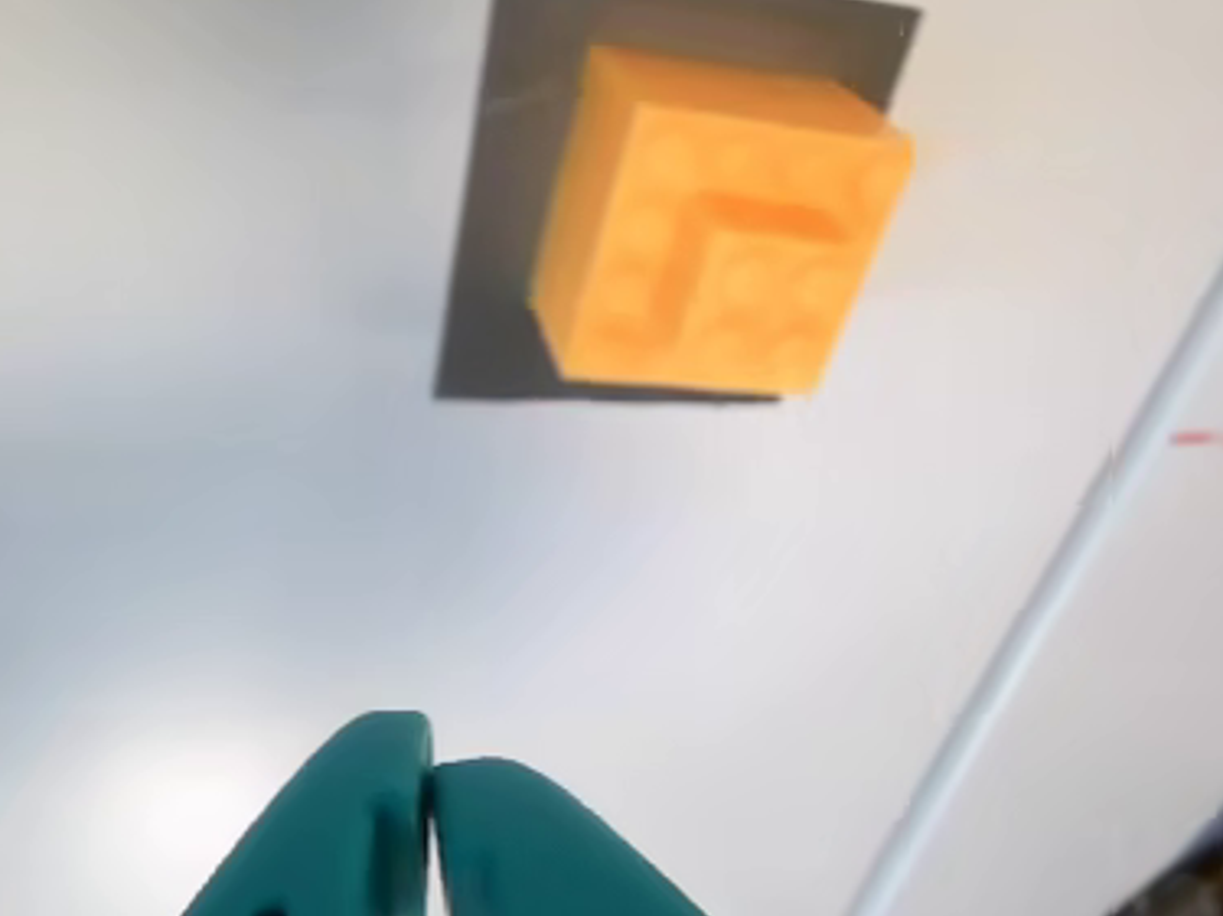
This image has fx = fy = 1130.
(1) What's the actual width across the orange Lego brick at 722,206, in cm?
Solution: Close to 3.5 cm.
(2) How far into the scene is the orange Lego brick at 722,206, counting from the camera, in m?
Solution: 0.112 m or so.
